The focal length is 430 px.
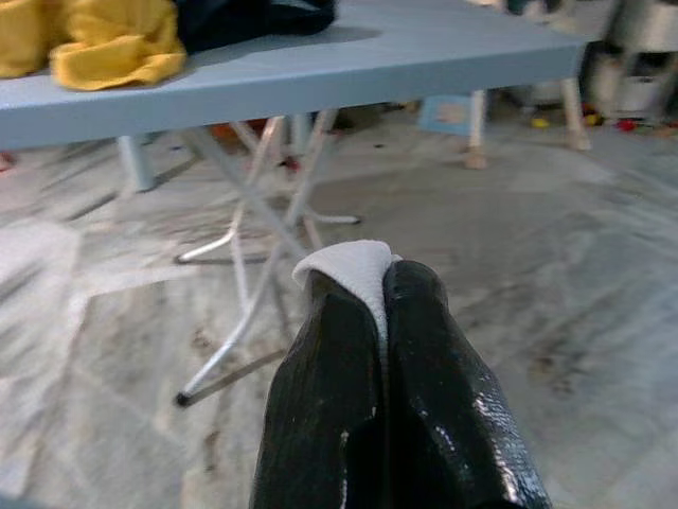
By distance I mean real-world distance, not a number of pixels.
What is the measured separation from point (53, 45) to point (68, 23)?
32 millimetres

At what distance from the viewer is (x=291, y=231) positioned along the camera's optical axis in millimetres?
833

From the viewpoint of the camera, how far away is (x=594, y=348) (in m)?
1.043

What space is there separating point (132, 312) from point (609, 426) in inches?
45.66

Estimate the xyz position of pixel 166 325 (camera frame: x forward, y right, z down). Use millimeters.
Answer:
(1104, -446, 182)

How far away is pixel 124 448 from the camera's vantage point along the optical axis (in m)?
0.871

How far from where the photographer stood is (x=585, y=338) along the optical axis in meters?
1.066

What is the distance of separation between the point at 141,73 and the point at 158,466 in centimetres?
74.3

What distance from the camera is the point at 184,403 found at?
3.073ft

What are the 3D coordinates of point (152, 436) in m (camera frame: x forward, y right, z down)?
(0.886, -0.389, 0.377)

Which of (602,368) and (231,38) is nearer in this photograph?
(231,38)

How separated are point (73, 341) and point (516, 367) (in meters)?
1.079

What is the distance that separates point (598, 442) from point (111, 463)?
97.6 cm

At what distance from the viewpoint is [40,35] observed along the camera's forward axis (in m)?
0.462

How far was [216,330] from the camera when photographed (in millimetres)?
1088

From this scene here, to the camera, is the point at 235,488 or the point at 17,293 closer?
the point at 235,488

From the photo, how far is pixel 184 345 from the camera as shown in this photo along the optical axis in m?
1.056

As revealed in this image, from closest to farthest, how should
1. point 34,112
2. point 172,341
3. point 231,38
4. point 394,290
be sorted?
point 394,290
point 34,112
point 231,38
point 172,341

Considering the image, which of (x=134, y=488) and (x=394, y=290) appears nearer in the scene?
(x=394, y=290)

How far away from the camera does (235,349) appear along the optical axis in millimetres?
1044

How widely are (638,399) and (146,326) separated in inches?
46.16

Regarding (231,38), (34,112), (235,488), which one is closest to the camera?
(34,112)

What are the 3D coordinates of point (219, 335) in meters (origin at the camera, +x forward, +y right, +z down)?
(1.076, -0.302, 0.204)
